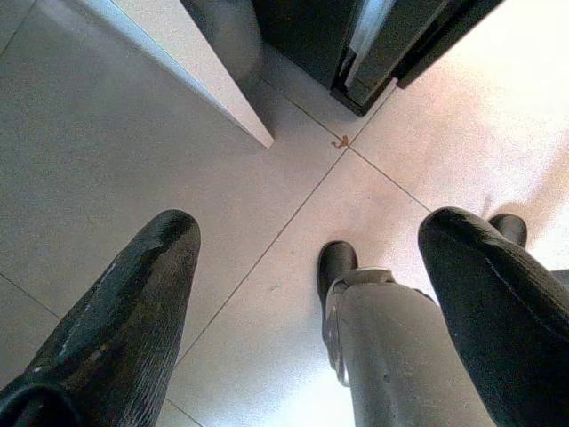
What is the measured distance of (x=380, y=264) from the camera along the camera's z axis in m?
0.623

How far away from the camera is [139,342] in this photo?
0.206 feet

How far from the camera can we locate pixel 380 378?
14.1 cm

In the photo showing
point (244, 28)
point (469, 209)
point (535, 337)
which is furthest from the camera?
point (469, 209)

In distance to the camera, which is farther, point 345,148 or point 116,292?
point 345,148

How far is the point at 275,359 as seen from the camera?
63.5cm

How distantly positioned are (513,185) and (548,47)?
0.232m

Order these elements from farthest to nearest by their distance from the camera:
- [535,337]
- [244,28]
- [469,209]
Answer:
1. [469,209]
2. [244,28]
3. [535,337]

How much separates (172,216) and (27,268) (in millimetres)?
731

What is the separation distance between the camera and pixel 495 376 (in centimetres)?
7.2

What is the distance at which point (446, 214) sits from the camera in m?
0.094

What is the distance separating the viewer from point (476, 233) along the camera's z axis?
8.2 centimetres

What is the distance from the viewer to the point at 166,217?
0.305 feet

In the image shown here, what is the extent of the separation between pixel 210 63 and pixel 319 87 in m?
0.431

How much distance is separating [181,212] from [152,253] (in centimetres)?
2.6

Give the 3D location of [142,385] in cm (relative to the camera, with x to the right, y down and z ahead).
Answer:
(-2.6, 3.1, 6.5)

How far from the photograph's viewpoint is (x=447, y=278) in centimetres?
9.1

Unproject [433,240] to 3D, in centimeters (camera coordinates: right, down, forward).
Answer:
(3.9, 0.8, 9.7)

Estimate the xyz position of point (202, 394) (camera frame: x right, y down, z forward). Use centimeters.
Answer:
(-15.3, 32.7, 64.4)

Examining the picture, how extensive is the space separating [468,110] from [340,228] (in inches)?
11.48

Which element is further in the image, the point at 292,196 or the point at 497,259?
the point at 292,196

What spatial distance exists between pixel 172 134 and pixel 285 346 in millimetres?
420

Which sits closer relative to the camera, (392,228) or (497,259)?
(497,259)
